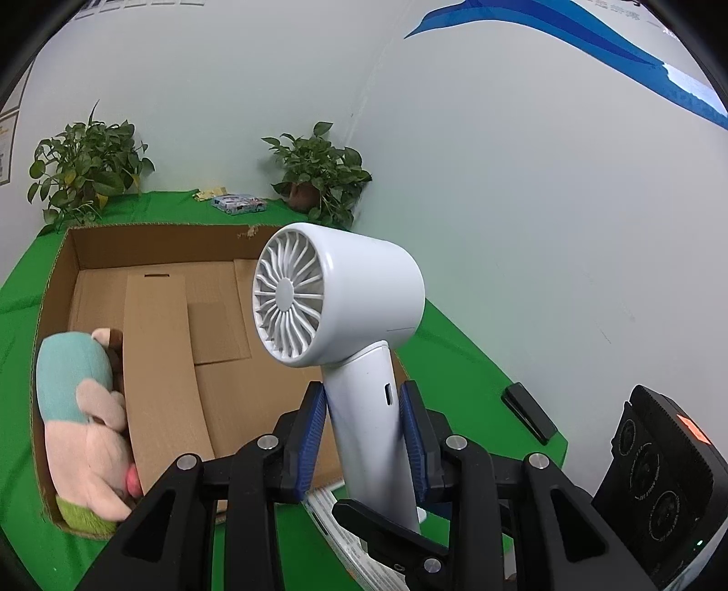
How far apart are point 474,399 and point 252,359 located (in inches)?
18.45

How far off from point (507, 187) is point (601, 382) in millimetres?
589

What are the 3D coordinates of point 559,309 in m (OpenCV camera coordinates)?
(0.496, -0.010, 0.591)

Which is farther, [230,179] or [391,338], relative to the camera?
[230,179]

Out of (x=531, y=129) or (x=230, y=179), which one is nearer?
(x=531, y=129)

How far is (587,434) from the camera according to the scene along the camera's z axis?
514 mm

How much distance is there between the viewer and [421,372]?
0.580 metres

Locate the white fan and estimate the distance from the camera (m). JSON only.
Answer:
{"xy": [339, 296], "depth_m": 0.089}

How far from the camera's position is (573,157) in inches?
19.35

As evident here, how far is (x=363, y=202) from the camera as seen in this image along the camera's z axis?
1.200 meters

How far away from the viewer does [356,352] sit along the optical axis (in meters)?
0.105

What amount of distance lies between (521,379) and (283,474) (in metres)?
0.784

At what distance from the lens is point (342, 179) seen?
1.103 metres

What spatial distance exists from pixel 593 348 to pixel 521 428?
10.65 inches

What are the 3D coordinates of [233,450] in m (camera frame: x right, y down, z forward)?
(-0.154, 0.160, 0.274)

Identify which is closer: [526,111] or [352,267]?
[352,267]

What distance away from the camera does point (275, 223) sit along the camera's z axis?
104.0cm

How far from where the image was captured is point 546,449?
515 millimetres

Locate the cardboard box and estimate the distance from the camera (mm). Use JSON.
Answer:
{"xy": [159, 237], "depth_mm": 318}
